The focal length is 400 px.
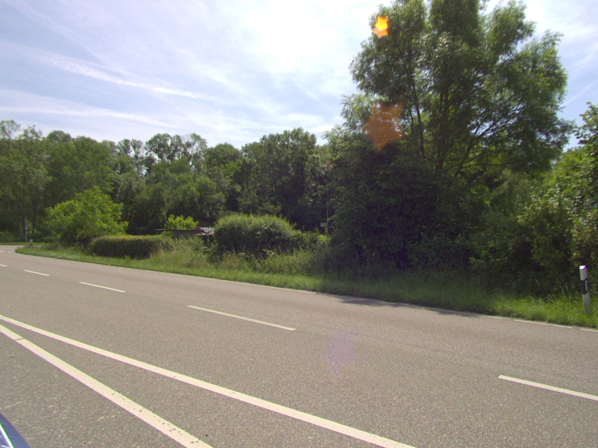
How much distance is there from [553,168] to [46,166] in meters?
61.6

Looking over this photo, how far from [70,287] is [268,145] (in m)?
59.7

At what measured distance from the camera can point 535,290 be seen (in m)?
8.95

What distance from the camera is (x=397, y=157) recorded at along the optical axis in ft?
43.5

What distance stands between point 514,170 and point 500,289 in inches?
198

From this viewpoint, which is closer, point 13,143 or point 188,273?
point 188,273

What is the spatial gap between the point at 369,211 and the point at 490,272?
173 inches

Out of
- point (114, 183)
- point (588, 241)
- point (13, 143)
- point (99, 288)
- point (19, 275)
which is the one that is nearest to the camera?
point (588, 241)

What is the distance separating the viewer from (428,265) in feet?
39.1

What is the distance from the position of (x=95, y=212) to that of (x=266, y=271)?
81.9 ft

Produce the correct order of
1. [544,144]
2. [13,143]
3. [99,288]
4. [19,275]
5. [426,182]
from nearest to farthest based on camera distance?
[99,288] < [426,182] < [544,144] < [19,275] < [13,143]

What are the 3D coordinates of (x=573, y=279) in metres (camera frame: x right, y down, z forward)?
(6.21, 1.21, 8.83)

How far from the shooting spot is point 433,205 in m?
12.7

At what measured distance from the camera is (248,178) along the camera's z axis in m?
78.1

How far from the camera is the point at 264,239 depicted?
1680 cm

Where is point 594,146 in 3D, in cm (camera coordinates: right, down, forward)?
(705, -179, 927)

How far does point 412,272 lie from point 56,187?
2335 inches

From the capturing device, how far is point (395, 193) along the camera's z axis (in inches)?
525

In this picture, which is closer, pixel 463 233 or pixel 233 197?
pixel 463 233

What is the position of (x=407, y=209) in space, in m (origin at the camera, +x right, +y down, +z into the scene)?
(3.64, -0.48, 13.20)

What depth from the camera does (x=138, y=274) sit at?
16034 millimetres

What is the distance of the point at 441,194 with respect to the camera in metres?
12.9

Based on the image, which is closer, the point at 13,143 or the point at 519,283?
the point at 519,283
